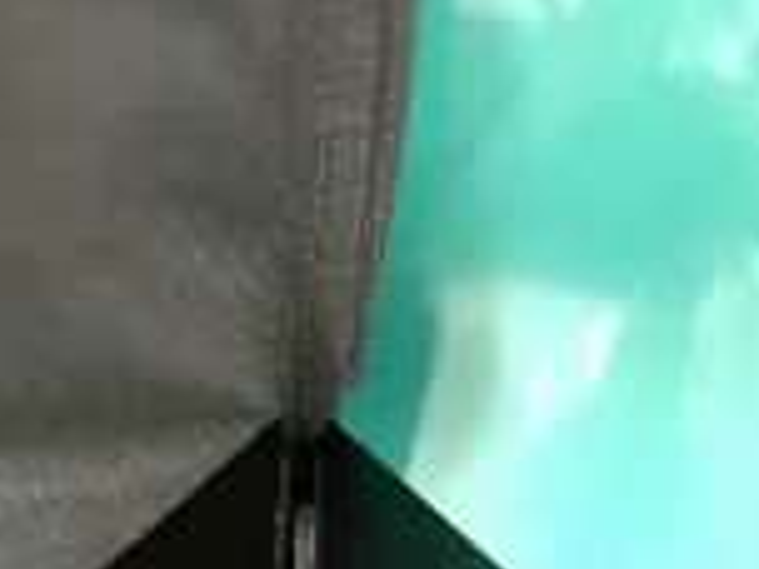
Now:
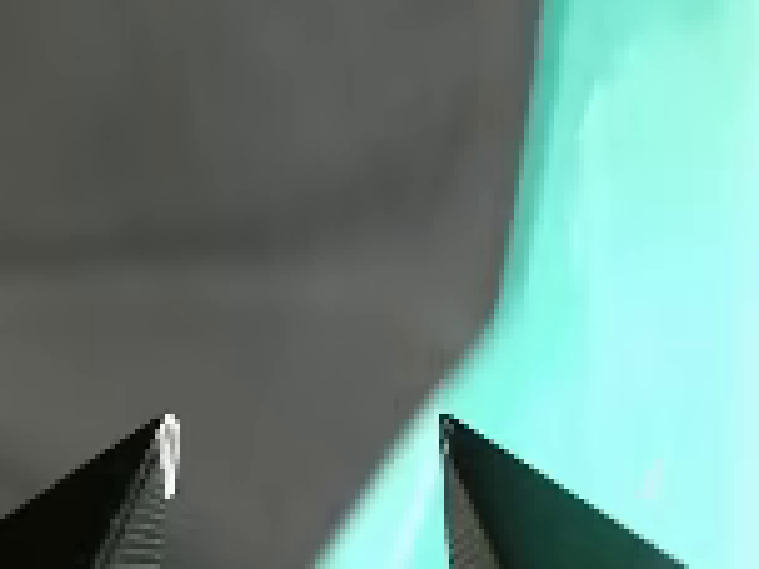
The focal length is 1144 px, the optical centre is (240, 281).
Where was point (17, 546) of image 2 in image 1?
on the gripper
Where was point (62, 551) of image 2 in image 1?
on the gripper
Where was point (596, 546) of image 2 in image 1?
on the gripper
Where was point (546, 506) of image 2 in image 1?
on the gripper
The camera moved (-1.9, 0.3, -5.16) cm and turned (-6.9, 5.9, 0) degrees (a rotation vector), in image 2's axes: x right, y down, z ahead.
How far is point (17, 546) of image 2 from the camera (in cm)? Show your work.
In image 1: it moves with the camera, so can't triangulate
Estimated depth ≈ 12.2 cm
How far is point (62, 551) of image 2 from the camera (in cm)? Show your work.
In image 1: it moves with the camera, so can't triangulate
Estimated depth ≈ 12.2 cm
